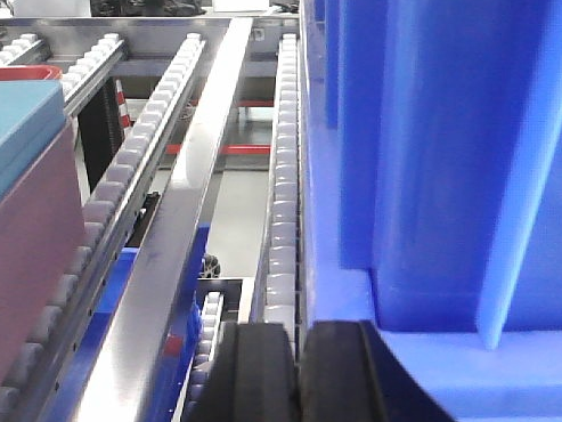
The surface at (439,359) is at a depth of 7 inches.
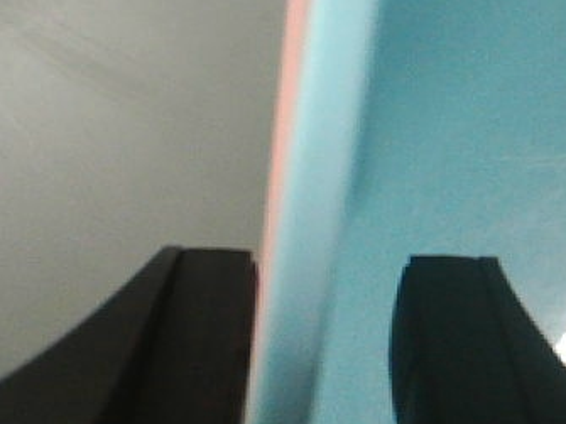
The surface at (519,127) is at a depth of 9 inches.
